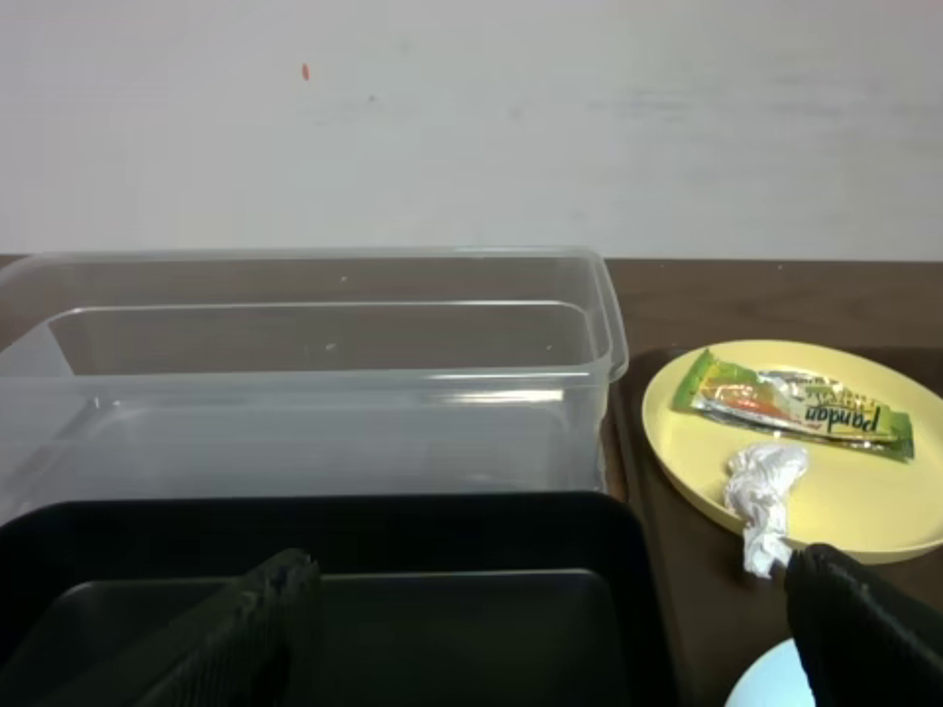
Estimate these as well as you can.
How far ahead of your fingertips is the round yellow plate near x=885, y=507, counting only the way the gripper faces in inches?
7.5 inches
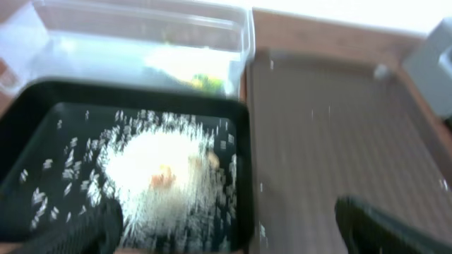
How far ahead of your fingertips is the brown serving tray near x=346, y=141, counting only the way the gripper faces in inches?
8.8 inches
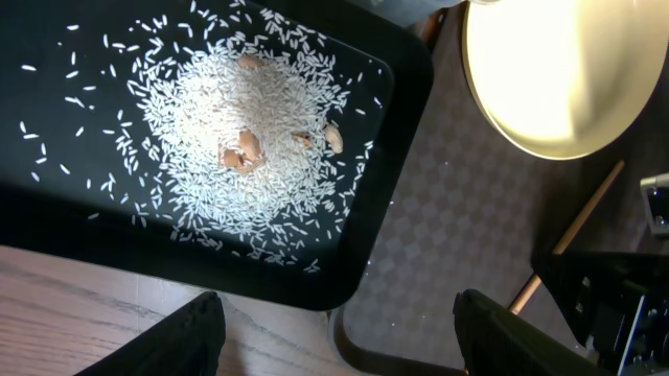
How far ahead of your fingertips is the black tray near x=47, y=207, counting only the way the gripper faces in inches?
4.5 inches
